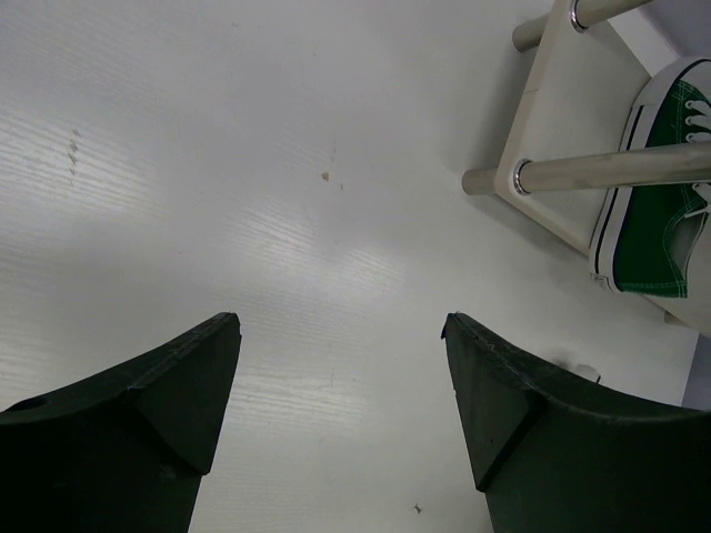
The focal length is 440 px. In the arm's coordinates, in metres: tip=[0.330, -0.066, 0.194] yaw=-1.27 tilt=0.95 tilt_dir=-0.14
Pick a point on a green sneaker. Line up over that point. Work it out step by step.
Green sneaker: pixel (650, 227)
Going straight down, the gripper lands at: (217, 281)
Gap right in the picture ≈ 0.365 m
Gap up in the picture ≈ 0.041 m
Picture right, in the arm's axes = (cos(yaw), sin(yaw)) = (cos(-1.27), sin(-1.27)) = (0.296, -0.955)
Picture up, in the arm's axes = (-sin(yaw), cos(yaw)) = (0.955, 0.296)
Move = gap right * picture right + gap up * picture up = 0.365 * (0.296, -0.955) + 0.041 * (0.955, 0.296) = (0.147, -0.336) m
Goal = tip + move = (0.330, -0.066) + (0.147, -0.336) = (0.477, -0.402) m
Distance to move = sqrt(0.147^2 + (-0.336)^2) = 0.367 m
Lined up before moving (within 0.02 m)? 0.367 >= 0.02, so no
